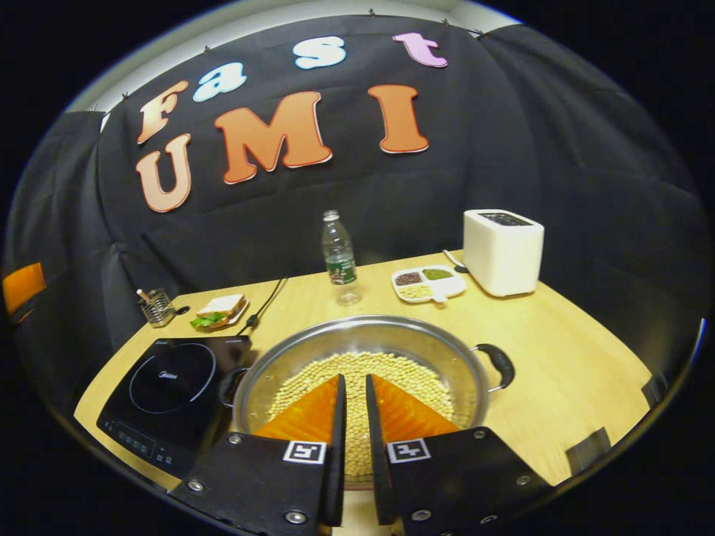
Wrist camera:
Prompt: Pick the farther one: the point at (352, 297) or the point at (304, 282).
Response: point at (304, 282)

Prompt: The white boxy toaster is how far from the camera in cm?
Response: 38.9

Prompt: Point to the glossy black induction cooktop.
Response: (170, 395)

